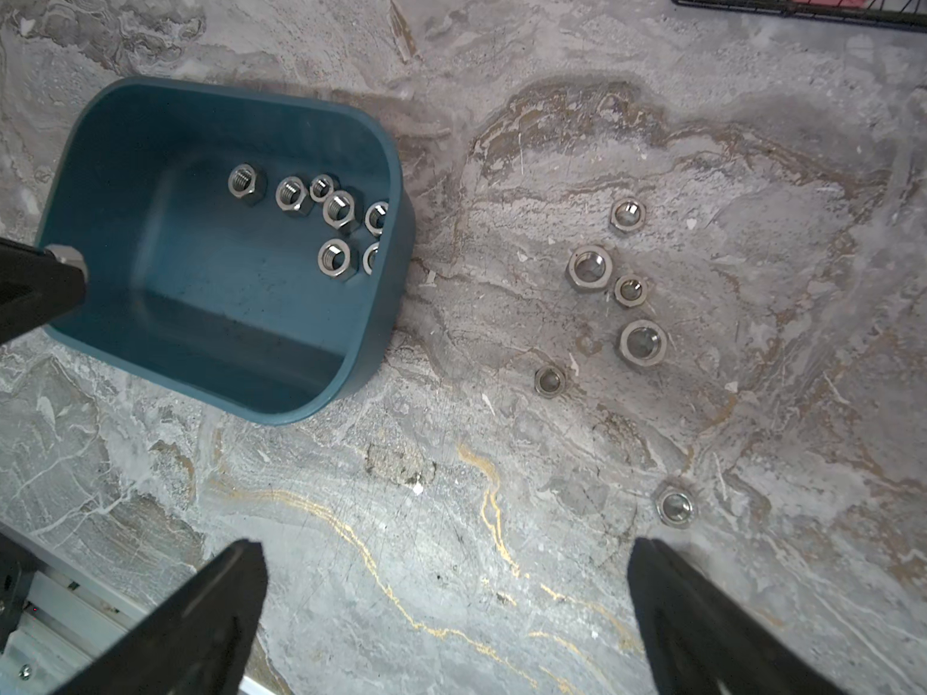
| lateral correction for the small nut at (x=291, y=196) | left |
| distance camera to the small nut at (x=291, y=196) (millimetres) | 296 |
| the teal storage box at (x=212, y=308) forward separation from the fingertips along the gripper's axis (millimetres) | 213 |
| vertical end effector jog to the small nut at (x=291, y=196) in wrist frame (millimetres) | up: 39 |
